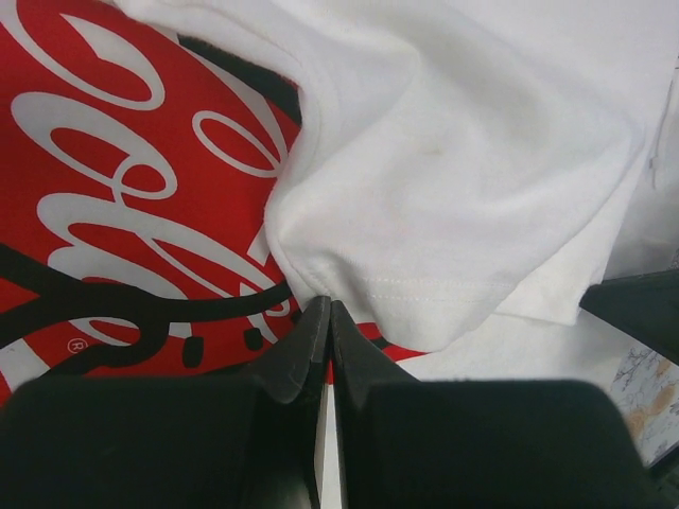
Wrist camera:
Find the distance between the spot at (376, 306) and the camera. Tell me briefly.
14.9 centimeters, roughly.
Is the spot at (556, 476) further away from the camera than the spot at (288, 235)?
no
Out of the spot at (545, 398) and the spot at (184, 346), which one is the farther away? Tell me briefly.
the spot at (184, 346)
6 centimeters — is the spot at (21, 163) closer than that to the camera?
no
Work out how far the spot at (274, 141) is from the spot at (556, 476). Tell me briefly.
Best guess: 11.6 centimeters.
Estimate the camera's range to the spot at (274, 141). Tell me briefly.
Roughly 12.8 centimeters from the viewpoint.
